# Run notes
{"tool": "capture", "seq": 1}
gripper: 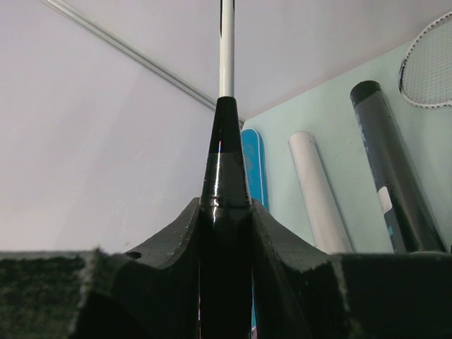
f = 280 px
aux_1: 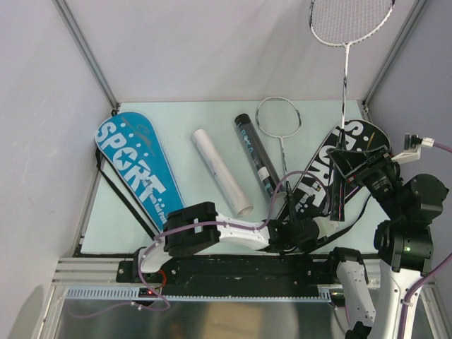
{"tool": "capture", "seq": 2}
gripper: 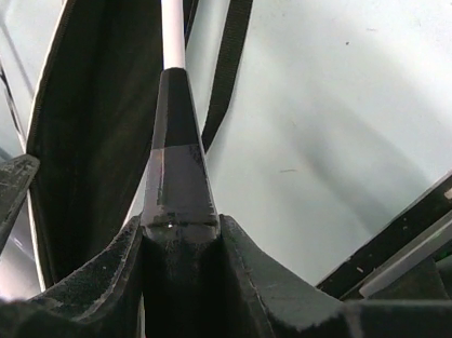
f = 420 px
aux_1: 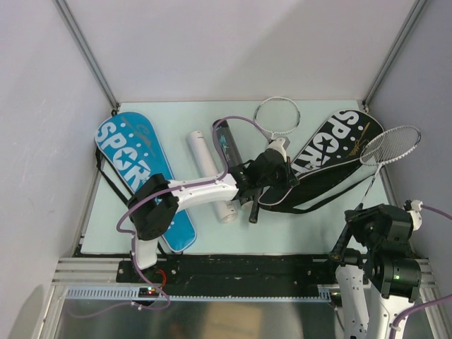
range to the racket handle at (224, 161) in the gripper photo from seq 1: 123 millimeters
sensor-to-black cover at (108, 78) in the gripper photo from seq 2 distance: 351 millimeters
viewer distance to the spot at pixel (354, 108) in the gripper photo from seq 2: 324 millimeters
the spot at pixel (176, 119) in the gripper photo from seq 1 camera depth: 1040 millimeters
